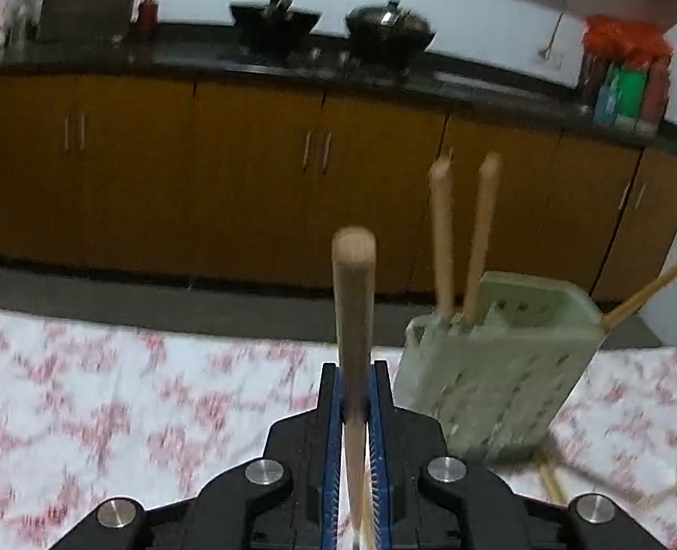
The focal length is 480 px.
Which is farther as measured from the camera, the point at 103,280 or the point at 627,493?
the point at 103,280

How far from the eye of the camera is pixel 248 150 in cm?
138.4

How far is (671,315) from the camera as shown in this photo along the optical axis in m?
1.71

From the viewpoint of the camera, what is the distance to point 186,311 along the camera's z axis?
151.9 cm

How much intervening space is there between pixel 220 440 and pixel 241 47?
155.1 cm

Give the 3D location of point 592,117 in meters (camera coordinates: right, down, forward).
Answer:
(0.992, -0.609, 1.613)

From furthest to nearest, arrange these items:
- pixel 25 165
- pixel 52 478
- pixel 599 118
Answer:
pixel 599 118 > pixel 25 165 > pixel 52 478

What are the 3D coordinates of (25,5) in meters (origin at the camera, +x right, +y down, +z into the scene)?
(-1.289, -1.070, 1.408)

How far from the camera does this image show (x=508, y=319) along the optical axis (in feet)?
1.13

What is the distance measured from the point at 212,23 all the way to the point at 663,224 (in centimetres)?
201.9

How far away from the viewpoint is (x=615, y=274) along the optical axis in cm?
176.3

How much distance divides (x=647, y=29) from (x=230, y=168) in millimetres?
1940

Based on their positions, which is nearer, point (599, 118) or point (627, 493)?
point (627, 493)

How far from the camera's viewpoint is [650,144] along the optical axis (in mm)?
1485

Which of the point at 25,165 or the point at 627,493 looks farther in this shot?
the point at 25,165

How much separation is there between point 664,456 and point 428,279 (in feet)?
4.33

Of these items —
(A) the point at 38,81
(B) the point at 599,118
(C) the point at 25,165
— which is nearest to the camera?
(A) the point at 38,81

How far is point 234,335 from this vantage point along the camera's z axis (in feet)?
4.79

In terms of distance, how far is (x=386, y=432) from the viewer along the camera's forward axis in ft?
0.30

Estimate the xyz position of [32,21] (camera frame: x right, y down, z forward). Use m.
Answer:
(-1.282, -1.027, 1.477)

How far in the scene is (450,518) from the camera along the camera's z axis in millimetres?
71

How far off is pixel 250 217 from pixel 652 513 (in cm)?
136.3

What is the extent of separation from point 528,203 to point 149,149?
4.135ft
